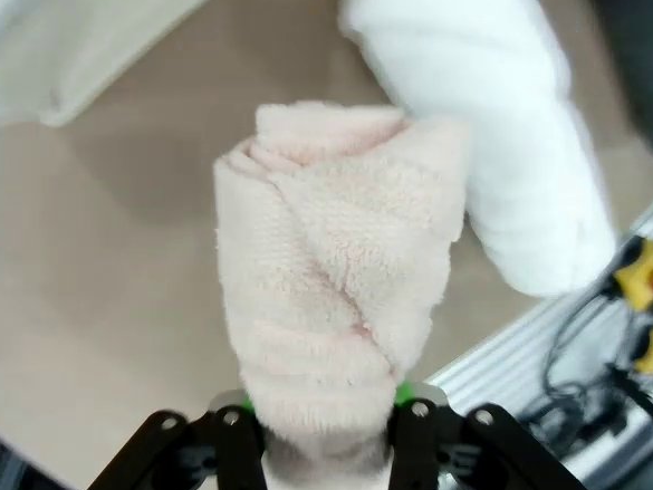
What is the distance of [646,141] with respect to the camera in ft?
0.766

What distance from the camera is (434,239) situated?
0.321 feet

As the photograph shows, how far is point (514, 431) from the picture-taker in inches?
3.69

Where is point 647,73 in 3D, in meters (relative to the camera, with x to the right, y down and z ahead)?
(0.213, -0.115, 0.190)

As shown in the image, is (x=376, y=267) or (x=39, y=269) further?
(x=39, y=269)

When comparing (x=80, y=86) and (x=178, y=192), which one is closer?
(x=80, y=86)

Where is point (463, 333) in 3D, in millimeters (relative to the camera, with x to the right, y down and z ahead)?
(108, 69, 301)

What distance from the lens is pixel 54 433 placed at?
0.948ft

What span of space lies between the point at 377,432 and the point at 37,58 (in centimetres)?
25.2

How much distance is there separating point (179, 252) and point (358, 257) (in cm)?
17.9

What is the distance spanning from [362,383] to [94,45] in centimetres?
21.2

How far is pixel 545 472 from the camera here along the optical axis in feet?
0.252

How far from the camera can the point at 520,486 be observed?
0.077 metres

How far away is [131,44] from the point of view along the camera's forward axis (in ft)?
0.587

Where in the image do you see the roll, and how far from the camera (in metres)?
(333, 281), 0.094 metres

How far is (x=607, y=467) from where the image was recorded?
742mm

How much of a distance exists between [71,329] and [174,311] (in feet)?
0.281

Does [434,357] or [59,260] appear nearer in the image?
[59,260]
